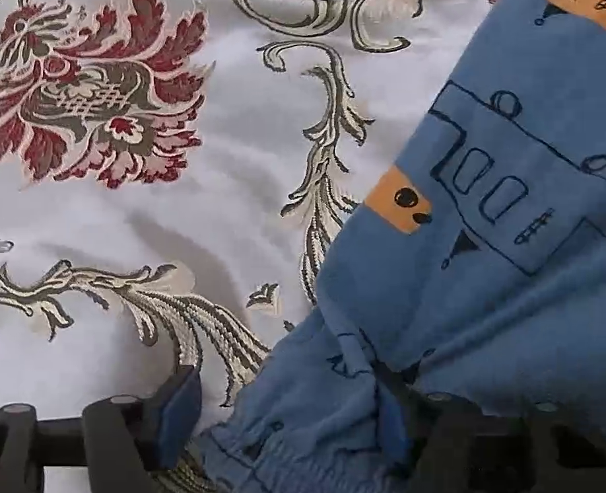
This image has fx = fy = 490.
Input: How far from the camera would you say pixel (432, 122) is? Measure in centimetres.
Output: Somewhere near 16.7 centimetres.
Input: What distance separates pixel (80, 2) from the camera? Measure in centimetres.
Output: Somewhere near 27.6 centimetres.
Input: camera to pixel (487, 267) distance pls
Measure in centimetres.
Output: I'd estimate 14.4 centimetres.
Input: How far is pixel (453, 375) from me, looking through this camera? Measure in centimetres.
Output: It's 13.5 centimetres away.
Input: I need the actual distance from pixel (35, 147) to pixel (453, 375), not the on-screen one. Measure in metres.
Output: 0.231 metres or so.
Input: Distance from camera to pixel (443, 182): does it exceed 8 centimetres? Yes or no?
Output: Yes
